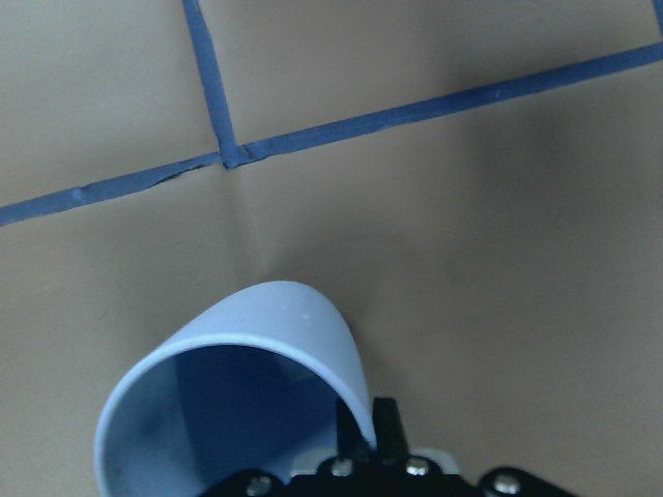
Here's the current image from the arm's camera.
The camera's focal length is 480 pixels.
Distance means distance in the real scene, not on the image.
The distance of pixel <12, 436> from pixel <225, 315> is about 6 inches.
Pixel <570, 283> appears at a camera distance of 10 inches.
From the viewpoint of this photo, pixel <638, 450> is 10 inches away.
